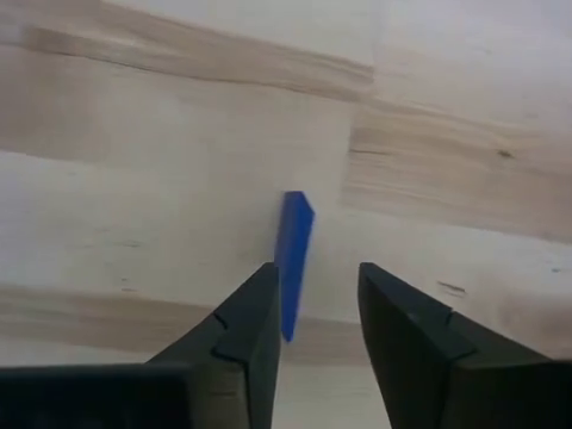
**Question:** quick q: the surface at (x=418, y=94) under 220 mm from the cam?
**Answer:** Yes

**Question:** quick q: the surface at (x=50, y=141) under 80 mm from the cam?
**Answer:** No

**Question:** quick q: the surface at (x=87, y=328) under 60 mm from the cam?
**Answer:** No

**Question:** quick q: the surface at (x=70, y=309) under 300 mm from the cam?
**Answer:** Yes

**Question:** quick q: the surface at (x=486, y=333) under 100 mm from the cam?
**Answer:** Yes

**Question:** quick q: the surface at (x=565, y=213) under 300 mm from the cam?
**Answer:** Yes

